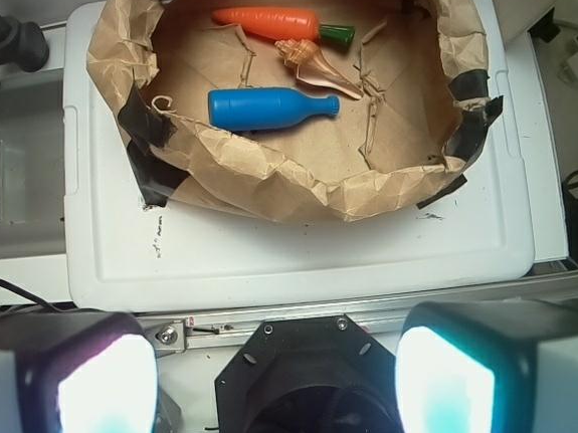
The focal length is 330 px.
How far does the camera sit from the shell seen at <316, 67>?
29.7 centimetres
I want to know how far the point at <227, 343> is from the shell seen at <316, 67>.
26.6 centimetres
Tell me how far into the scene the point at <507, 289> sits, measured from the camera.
31.8 centimetres
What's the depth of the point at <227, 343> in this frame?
30.8 centimetres
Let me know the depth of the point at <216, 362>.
31.0 centimetres
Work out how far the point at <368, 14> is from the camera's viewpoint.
30.9 centimetres
